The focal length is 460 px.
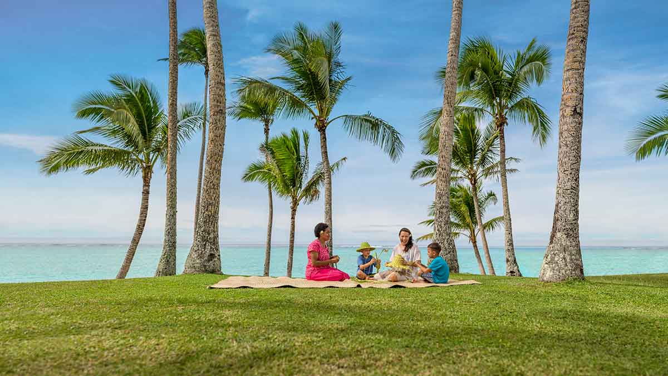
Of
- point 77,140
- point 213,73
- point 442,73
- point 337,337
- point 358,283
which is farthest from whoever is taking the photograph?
point 442,73

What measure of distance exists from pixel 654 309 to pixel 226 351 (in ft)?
20.4

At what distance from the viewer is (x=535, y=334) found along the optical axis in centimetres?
480

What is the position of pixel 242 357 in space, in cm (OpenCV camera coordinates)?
(-75, 139, 376)

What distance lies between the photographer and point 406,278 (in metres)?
9.69

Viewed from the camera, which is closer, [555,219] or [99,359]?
[99,359]

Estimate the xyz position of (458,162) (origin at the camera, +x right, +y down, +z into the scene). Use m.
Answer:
(6.32, -1.27, 23.17)

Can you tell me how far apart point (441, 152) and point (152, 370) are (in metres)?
11.7

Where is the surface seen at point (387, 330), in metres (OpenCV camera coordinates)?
(0.55, 1.47, 4.75)

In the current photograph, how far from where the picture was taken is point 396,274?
9.48 meters

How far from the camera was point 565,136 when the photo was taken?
31.3ft

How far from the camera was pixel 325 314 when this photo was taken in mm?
5527

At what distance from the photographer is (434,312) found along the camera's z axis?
578 cm

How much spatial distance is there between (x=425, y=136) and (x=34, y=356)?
17688 mm

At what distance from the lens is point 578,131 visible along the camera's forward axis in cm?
951

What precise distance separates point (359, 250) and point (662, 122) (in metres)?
11.7

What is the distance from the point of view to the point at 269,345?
4082mm

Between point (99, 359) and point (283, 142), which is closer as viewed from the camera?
point (99, 359)

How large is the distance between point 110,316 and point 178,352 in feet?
6.35

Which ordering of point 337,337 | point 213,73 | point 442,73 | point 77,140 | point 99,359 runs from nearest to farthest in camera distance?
point 99,359
point 337,337
point 213,73
point 77,140
point 442,73

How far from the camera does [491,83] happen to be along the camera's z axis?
19.1 meters

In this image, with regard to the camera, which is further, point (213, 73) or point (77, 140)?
point (77, 140)

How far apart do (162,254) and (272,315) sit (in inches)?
414
